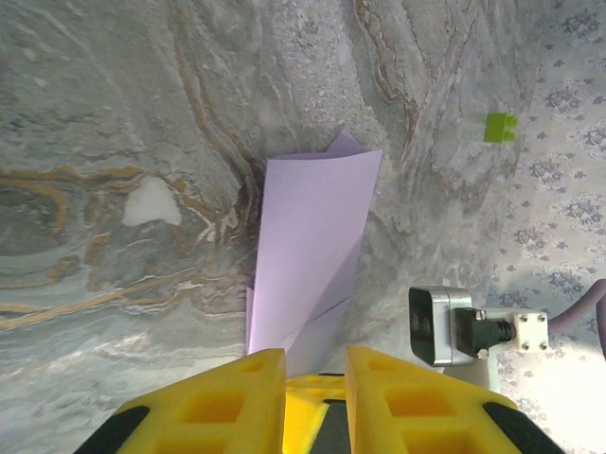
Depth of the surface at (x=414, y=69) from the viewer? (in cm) About 25.6 cm.
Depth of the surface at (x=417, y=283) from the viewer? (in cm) About 34.8 cm.
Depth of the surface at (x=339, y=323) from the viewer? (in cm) About 25.0 cm.
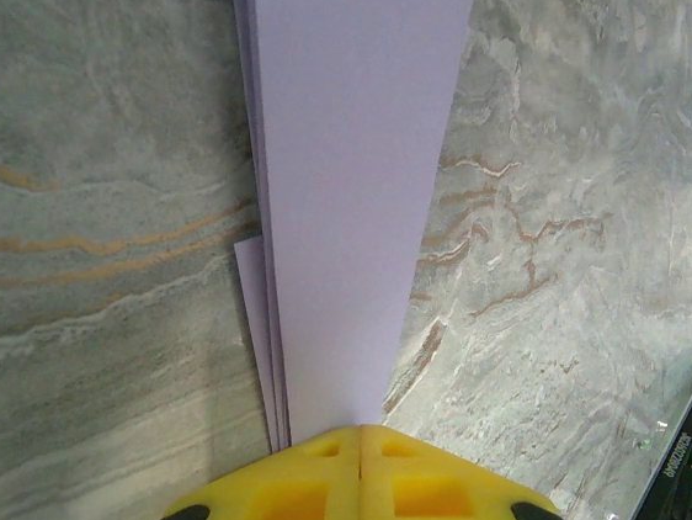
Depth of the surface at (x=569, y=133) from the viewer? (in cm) About 14.2 cm.
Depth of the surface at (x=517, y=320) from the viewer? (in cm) About 13.6 cm.
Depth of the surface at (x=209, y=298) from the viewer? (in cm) About 7.0 cm.
